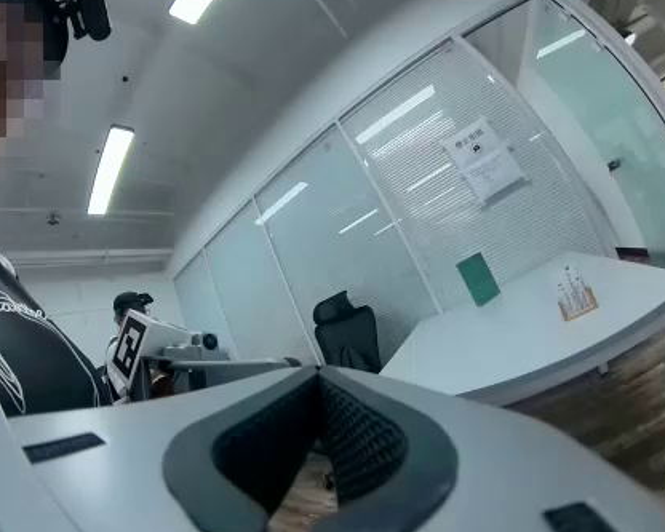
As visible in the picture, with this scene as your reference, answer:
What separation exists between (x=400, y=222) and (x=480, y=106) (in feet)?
3.131

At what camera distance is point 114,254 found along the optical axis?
2.760 meters

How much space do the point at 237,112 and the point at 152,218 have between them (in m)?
2.283

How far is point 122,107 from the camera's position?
5.938 feet

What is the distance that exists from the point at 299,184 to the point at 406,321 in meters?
1.413

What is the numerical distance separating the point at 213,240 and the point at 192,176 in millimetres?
1073

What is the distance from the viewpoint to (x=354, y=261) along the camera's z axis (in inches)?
71.51

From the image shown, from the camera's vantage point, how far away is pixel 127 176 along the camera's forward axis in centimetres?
259.7

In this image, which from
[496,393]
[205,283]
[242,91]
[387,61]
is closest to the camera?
[496,393]

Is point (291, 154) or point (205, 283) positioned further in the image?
point (205, 283)

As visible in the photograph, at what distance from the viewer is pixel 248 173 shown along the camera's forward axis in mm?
2346

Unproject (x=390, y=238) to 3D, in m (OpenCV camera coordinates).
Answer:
(0.407, -0.188, 1.656)

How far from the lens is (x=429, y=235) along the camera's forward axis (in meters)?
1.521

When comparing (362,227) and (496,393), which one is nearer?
(496,393)

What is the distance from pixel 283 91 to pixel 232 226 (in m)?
1.513

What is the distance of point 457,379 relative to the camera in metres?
0.625

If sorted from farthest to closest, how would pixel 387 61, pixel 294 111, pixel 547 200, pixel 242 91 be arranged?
pixel 242 91
pixel 294 111
pixel 387 61
pixel 547 200

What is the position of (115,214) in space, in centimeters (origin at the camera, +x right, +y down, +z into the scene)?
(-305.8, -68.7, 266.6)

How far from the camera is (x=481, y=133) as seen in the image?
1257 millimetres

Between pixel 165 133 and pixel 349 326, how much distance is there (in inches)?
120.86

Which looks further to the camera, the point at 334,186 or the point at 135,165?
the point at 135,165

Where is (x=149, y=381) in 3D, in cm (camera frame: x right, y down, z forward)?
(-16.1, 10.5, 17.3)

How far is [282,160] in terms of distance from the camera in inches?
82.31
